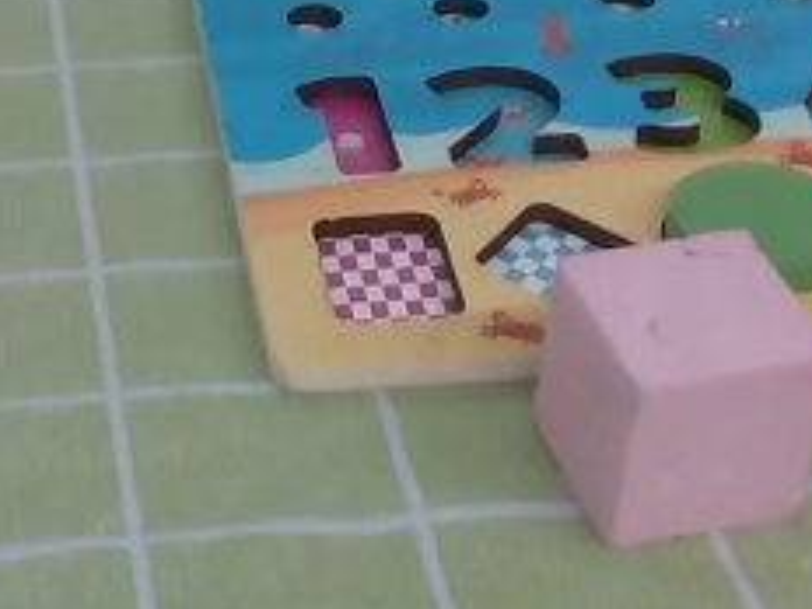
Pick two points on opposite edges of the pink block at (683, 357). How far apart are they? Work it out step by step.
Actual size ≈ 4.9 cm
Opposite edges: (664, 244), (712, 530)
Apparent size = √((712 − 664)² + (530 − 244)²) = 290 px
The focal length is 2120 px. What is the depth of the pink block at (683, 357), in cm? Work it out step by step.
Distance = focal length × actual size / apparent size = 2120 × 4.9 / 290 = 35.8 cm
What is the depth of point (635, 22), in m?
0.487
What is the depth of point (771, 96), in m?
0.461
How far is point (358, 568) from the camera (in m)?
0.350
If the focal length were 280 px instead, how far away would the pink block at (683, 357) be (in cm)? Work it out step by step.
Distance = focal length × actual size / apparent size = 280 × 4.9 / 290 = 4.7 cm
